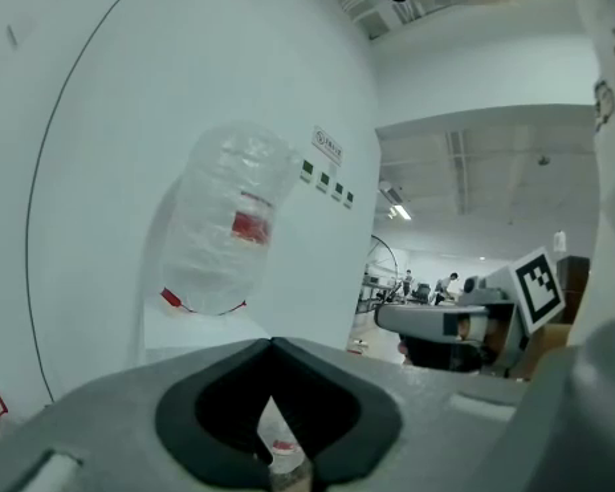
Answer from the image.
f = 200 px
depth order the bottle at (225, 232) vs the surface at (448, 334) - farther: the bottle at (225, 232)
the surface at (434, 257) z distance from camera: 616.1 cm
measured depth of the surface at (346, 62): 115.2 cm
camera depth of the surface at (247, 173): 40.0 cm
